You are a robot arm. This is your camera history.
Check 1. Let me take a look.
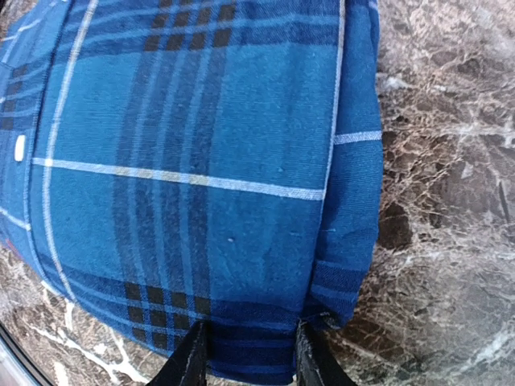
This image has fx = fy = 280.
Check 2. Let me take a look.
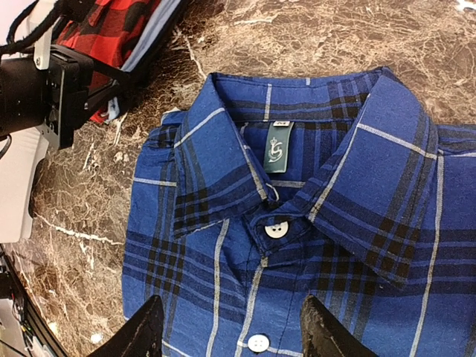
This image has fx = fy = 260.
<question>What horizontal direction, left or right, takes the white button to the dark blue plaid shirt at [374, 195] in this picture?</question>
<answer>right</answer>
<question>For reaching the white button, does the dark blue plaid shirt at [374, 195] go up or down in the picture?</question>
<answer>down</answer>
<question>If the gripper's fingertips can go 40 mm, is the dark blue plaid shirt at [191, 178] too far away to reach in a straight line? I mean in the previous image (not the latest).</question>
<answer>yes</answer>
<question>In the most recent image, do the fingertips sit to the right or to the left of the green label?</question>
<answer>left</answer>
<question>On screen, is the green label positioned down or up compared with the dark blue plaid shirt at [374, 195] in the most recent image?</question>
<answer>up</answer>
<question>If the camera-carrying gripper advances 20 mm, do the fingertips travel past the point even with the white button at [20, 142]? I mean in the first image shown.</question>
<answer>no</answer>
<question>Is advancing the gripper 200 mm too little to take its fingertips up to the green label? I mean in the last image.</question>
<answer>no</answer>
